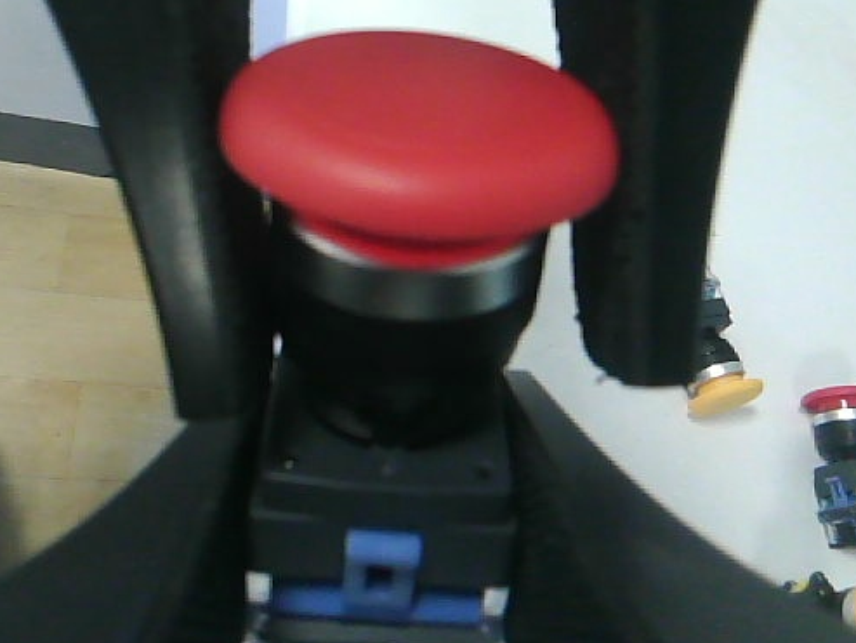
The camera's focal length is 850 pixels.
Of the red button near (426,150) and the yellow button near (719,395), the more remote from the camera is the yellow button.
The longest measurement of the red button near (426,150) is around 4.0 centimetres.
